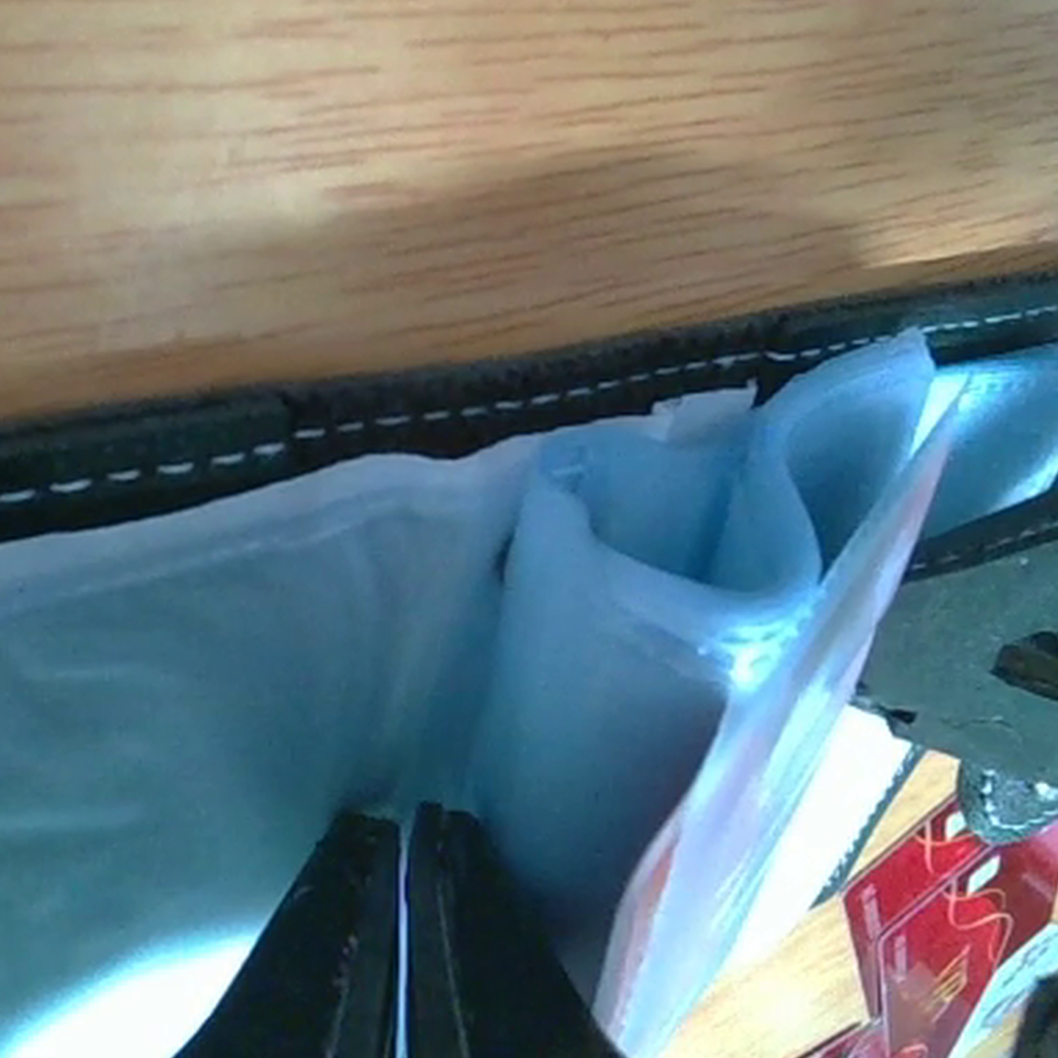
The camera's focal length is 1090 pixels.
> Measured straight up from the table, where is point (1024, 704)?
0.8 inches.
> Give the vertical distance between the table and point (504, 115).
0.0 inches.
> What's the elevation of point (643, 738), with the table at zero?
0.7 inches.
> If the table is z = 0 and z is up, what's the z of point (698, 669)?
0.8 inches.
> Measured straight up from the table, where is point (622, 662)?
0.6 inches.
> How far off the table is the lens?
2.1 inches.
